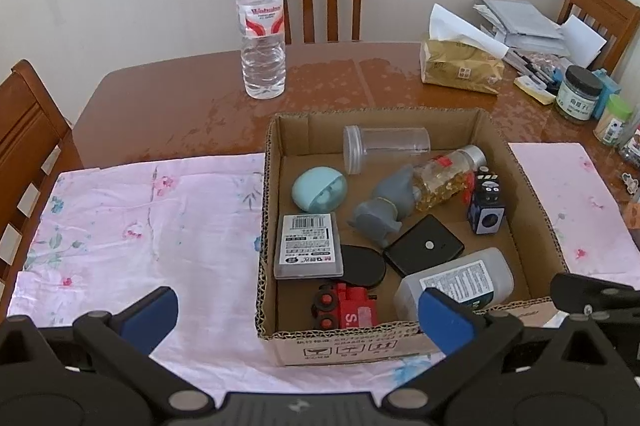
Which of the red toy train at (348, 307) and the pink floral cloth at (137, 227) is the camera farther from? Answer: The pink floral cloth.
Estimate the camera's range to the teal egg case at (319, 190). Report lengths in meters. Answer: 0.362 m.
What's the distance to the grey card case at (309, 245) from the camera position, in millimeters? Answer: 311 mm.
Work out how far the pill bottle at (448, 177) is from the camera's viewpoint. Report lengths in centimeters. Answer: 34.9 cm.
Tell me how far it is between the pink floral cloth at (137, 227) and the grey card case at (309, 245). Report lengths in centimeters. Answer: 20.1 cm.
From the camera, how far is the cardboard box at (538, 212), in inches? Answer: 11.4 in.
